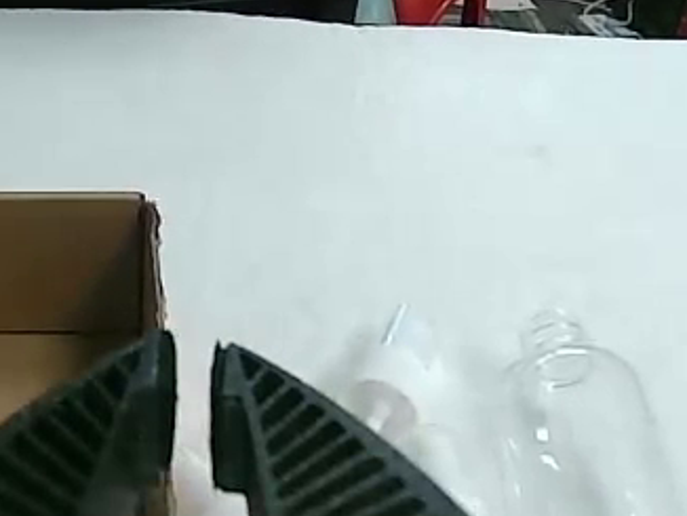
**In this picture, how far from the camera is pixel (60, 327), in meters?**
approximately 0.275 meters

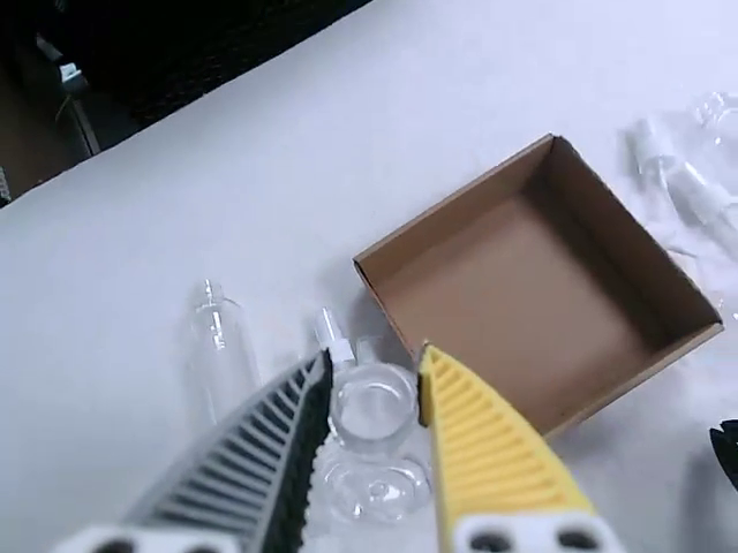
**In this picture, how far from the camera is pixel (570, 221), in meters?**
approximately 0.377 meters

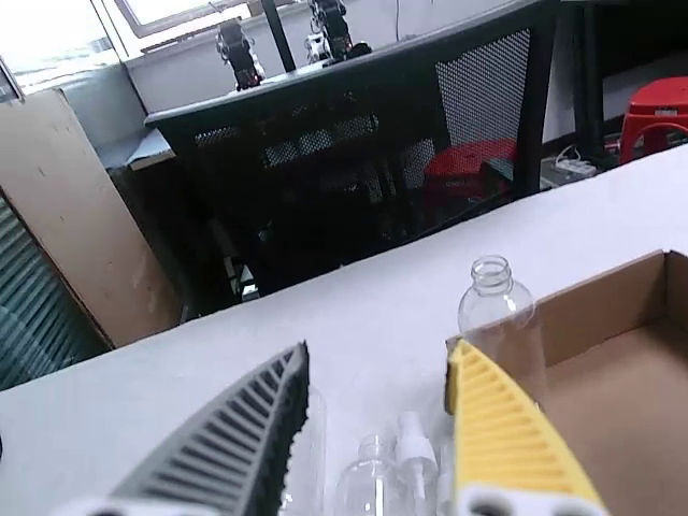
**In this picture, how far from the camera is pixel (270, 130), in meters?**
approximately 0.539 meters

